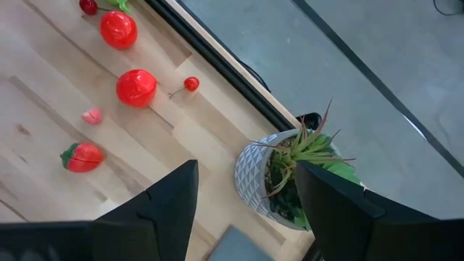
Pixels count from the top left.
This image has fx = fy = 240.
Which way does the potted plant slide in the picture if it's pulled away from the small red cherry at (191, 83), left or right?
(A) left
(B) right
(B)
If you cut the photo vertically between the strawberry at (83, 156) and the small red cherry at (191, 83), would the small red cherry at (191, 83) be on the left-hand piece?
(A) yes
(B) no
(B)
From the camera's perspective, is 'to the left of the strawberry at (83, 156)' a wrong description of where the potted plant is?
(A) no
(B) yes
(B)
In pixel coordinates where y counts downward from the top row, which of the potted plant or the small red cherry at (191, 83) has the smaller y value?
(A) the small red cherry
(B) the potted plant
(A)
